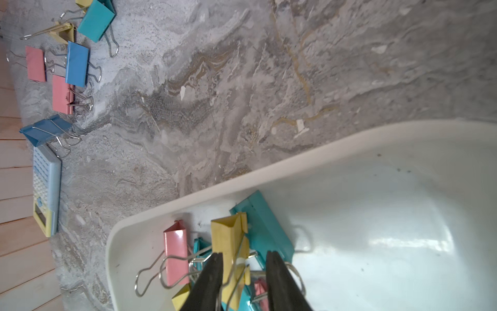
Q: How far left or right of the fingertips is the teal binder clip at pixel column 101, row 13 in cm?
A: left: 16.1
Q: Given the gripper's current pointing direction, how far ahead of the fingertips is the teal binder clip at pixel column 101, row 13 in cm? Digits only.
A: 18.2
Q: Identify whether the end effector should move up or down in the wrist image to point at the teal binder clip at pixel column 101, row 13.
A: up
